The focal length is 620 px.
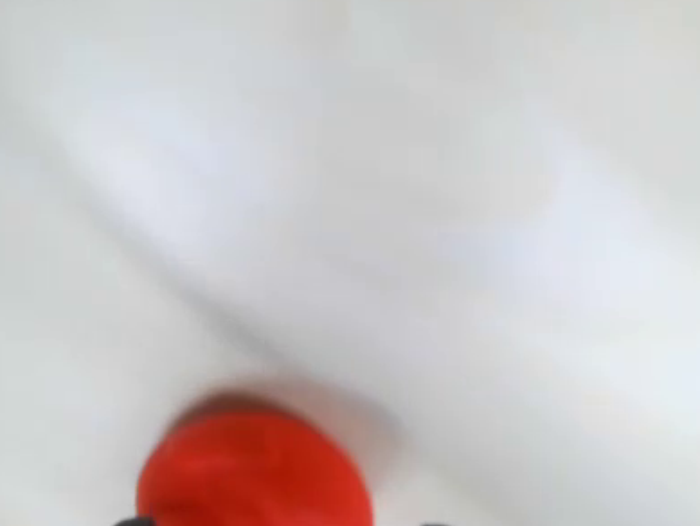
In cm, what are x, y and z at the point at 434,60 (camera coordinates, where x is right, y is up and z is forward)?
(1.8, 4.4, 14.8)

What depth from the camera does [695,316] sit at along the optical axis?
155mm

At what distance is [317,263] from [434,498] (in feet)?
0.23

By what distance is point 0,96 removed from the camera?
0.15 m

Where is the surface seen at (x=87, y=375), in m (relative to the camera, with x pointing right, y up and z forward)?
(-0.069, -0.029, 0.157)

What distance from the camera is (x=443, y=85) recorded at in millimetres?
148

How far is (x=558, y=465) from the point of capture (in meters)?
0.16

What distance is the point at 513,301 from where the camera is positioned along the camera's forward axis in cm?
15.2

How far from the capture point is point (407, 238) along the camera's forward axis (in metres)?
0.15

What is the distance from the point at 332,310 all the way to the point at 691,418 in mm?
92

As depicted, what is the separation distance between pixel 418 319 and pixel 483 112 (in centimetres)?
4.8

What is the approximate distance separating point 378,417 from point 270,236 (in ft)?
0.17

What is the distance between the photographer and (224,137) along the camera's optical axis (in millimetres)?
150

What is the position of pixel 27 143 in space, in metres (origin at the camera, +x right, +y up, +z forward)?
(-0.078, 0.029, 0.151)

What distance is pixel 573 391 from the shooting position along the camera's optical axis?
15.5cm

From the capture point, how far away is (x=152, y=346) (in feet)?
0.51

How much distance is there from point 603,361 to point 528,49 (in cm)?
7.3

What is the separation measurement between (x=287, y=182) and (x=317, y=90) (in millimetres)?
21
